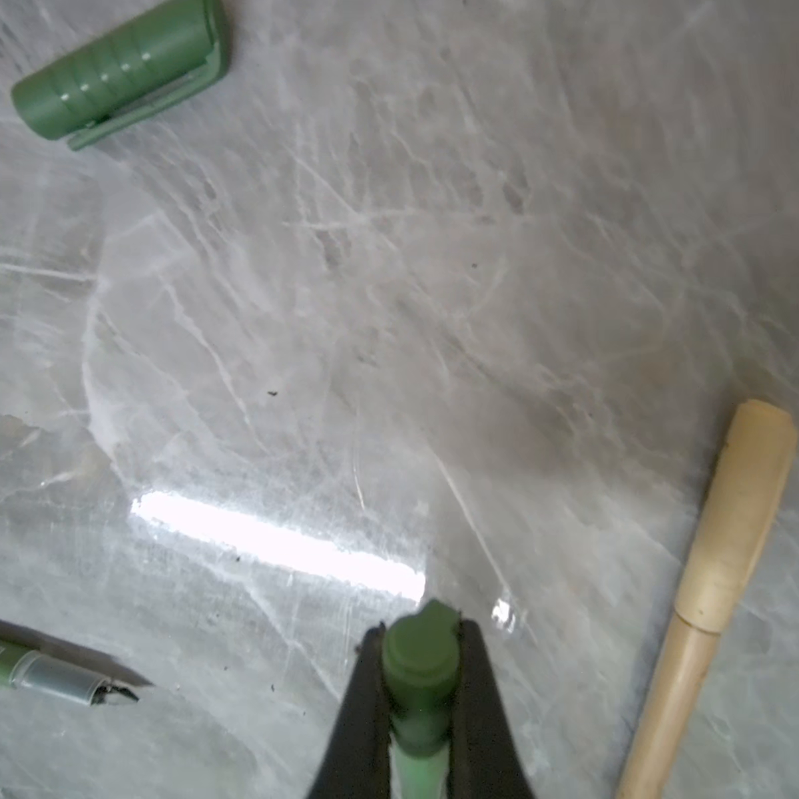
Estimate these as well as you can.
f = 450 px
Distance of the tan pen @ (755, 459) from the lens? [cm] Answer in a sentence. I'd estimate 11.0 centimeters.
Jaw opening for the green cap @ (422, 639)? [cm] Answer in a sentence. That'd be about 1.2 centimeters.
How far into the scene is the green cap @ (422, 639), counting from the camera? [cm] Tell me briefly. Somewhere near 8.0 centimeters.
